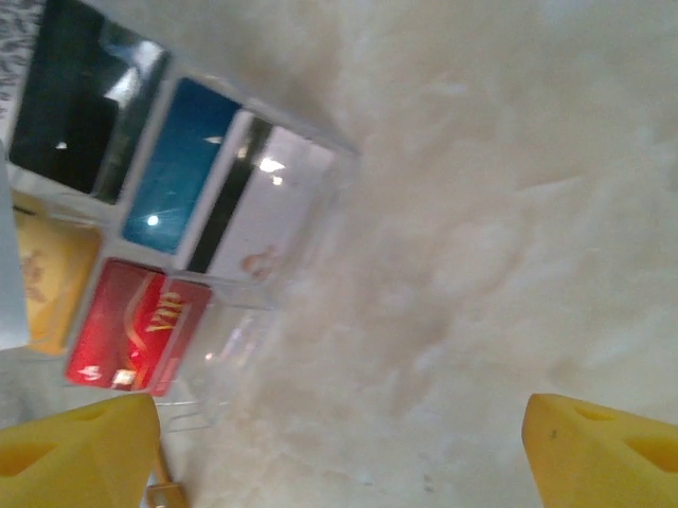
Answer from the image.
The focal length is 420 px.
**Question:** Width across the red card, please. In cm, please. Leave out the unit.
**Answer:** 5.5

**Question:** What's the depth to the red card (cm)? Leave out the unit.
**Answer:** 22.9

